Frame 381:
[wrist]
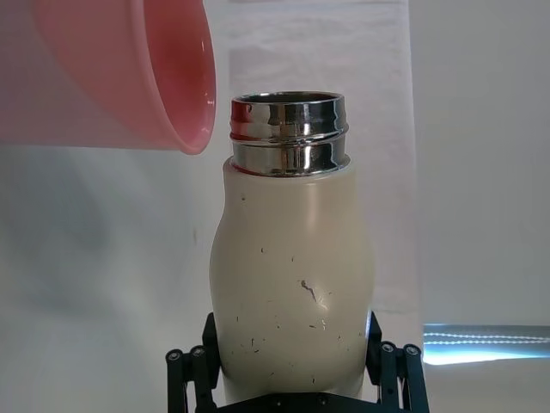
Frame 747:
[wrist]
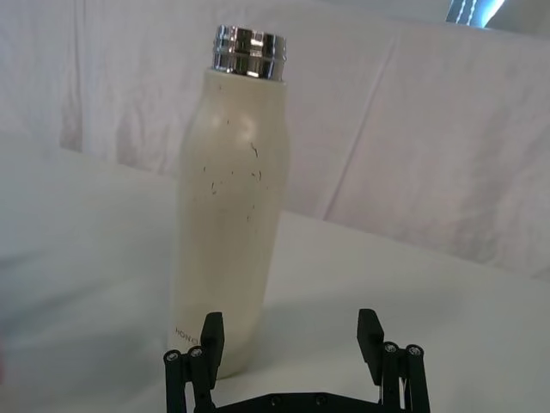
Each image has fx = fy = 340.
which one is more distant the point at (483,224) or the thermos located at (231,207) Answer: point at (483,224)
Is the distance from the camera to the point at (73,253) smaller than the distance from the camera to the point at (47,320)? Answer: no
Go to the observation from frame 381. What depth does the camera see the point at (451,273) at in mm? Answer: 729
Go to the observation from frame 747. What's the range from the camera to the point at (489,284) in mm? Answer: 444
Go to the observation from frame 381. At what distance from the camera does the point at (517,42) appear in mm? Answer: 629
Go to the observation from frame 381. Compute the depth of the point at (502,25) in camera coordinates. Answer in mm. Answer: 626
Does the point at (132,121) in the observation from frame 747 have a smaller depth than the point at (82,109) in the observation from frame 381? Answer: no
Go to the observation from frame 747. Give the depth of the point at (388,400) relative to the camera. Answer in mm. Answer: 133
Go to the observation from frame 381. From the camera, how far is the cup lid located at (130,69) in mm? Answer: 89
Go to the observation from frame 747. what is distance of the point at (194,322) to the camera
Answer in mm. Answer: 215
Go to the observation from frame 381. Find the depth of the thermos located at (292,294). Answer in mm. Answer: 123
